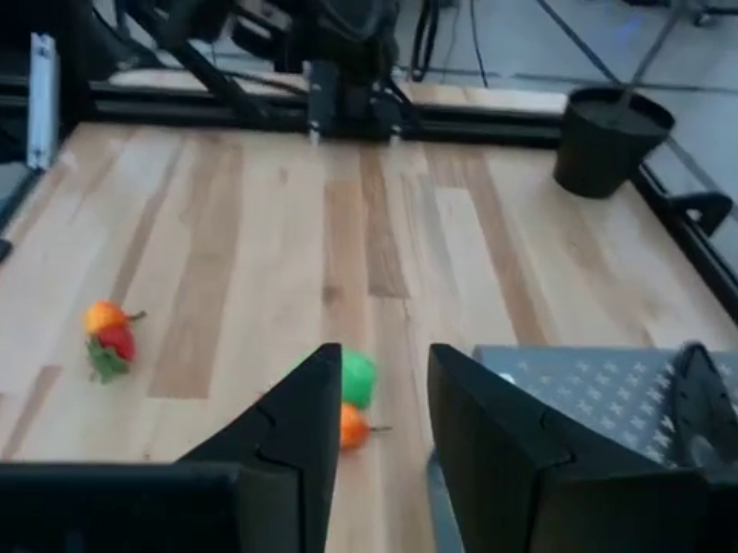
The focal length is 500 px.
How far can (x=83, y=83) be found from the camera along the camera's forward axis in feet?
1.991

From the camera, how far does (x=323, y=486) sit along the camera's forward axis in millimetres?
76

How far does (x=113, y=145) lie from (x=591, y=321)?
1.899 feet

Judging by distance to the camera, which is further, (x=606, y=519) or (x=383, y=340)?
(x=383, y=340)

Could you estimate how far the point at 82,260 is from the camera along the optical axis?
1.511ft

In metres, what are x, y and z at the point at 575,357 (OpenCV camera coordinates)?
(0.110, 0.043, 0.274)

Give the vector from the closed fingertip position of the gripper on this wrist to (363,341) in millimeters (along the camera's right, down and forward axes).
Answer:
(-9, 38, 325)

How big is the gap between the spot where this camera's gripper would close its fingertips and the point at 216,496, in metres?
0.077

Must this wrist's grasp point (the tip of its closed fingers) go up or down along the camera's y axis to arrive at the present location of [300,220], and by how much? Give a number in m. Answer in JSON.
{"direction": "up", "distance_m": 0.080}

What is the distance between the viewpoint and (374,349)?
43.0cm

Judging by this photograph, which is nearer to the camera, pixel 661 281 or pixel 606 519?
pixel 606 519

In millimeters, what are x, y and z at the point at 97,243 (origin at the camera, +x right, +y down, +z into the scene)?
(-269, -33, 480)

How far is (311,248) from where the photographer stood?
20.12 inches

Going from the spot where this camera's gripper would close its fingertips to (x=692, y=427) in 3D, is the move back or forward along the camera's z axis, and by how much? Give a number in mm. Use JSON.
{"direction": "forward", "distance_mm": 129}

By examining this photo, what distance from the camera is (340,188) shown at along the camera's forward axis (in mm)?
592

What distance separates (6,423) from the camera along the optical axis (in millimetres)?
341

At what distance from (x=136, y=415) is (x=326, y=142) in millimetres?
429

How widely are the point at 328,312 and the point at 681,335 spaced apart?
334 mm

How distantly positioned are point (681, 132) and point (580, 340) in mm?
2797

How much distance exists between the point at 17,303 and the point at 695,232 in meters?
0.697

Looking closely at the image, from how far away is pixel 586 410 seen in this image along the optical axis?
0.251 metres

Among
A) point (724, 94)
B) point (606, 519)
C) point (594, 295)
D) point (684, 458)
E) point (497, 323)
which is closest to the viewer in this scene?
point (606, 519)

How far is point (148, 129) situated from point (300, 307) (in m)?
0.365

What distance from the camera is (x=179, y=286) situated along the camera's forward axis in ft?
1.488

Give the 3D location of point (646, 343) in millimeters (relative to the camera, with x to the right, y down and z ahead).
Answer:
(255, 62, 475)

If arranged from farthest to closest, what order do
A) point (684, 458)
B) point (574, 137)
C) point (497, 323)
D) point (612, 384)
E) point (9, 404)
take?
point (574, 137) → point (497, 323) → point (9, 404) → point (612, 384) → point (684, 458)

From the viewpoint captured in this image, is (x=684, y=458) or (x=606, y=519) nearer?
(x=606, y=519)
